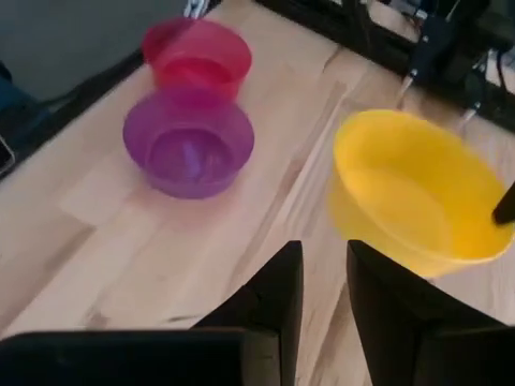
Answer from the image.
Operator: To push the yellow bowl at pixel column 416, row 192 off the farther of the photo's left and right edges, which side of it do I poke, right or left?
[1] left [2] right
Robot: [2] right
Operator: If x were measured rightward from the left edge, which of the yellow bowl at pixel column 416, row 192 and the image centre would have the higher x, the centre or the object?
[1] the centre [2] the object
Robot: [2] the object
